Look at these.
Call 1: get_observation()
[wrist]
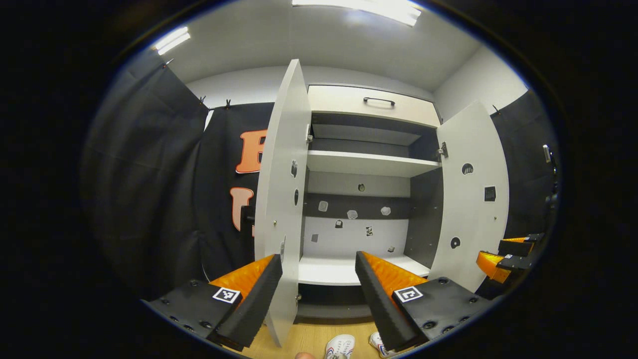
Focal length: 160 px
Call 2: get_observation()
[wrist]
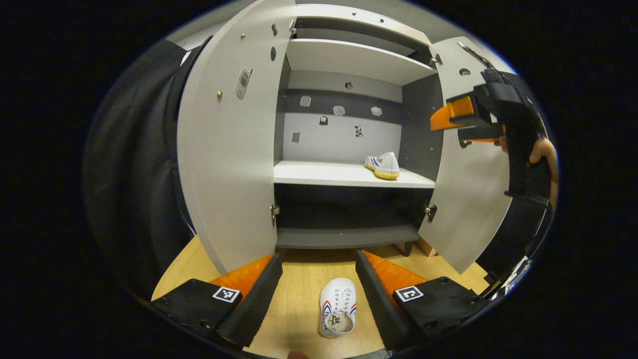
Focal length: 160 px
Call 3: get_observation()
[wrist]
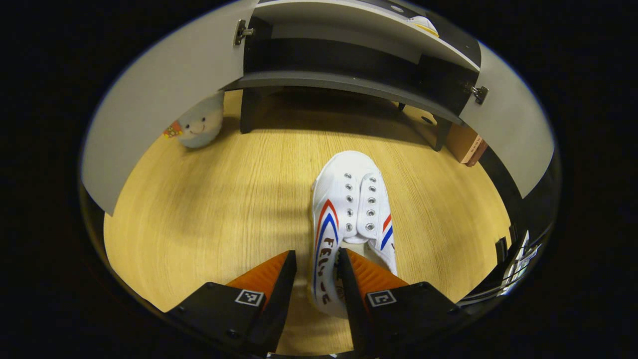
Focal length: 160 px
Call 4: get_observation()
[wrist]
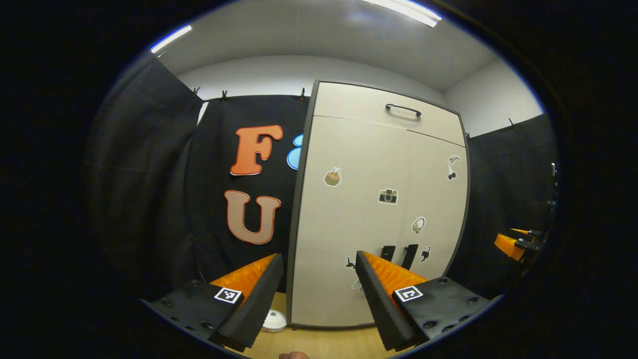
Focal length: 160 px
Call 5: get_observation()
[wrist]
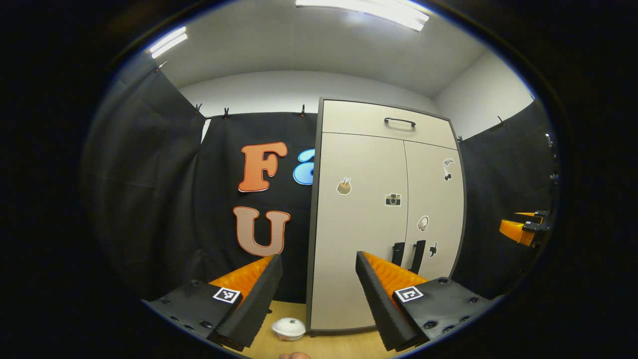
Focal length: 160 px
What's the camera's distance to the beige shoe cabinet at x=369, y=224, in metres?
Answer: Roughly 0.405 m from the viewpoint.
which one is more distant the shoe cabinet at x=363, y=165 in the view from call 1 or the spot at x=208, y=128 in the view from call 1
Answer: the spot at x=208, y=128 in the view from call 1
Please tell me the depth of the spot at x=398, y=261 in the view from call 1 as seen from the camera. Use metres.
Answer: Roughly 0.546 m.
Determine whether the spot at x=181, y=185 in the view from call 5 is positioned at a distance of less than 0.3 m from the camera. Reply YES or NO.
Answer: NO
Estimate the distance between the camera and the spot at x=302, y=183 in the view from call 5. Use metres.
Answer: The spot at x=302, y=183 in the view from call 5 sits about 0.765 m away.
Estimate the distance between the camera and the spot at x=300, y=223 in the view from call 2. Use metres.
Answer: Roughly 0.480 m from the viewpoint.
